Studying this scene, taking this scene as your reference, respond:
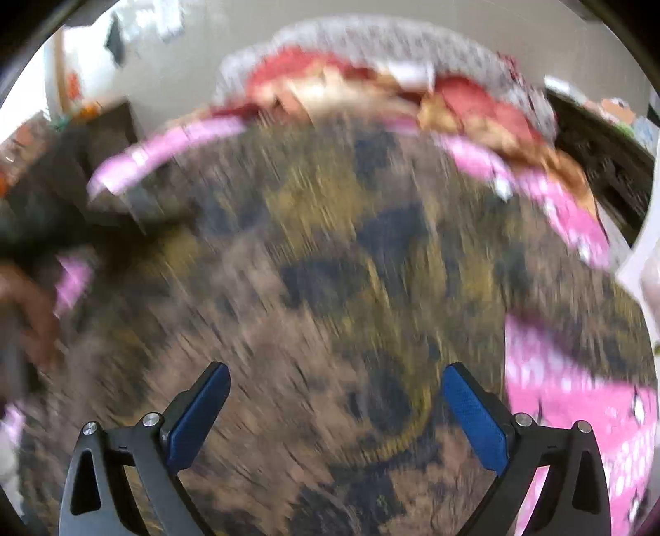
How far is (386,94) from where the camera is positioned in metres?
0.303

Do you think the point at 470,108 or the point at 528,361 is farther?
the point at 470,108

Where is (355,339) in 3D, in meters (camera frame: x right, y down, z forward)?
(0.015, 0.029, 0.150)

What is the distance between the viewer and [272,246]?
0.188 meters

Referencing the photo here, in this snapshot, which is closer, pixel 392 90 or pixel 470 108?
pixel 392 90

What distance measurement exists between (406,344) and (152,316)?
7.41 inches

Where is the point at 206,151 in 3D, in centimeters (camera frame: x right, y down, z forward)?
(-15.5, -17.4, 25.4)

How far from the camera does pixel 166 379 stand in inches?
5.28

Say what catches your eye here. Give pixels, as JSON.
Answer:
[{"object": "dark table", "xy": [103, 135]}]

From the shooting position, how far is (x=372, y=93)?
11.59 inches

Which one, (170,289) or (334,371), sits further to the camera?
(170,289)

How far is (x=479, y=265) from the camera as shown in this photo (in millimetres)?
174

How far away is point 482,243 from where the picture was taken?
0.183 metres

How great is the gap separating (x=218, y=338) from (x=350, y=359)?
0.086 metres

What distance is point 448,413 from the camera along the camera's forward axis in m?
0.121

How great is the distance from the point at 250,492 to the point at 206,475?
27mm

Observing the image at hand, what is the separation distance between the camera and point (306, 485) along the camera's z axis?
0.102 m

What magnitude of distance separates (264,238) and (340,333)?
3.88 inches
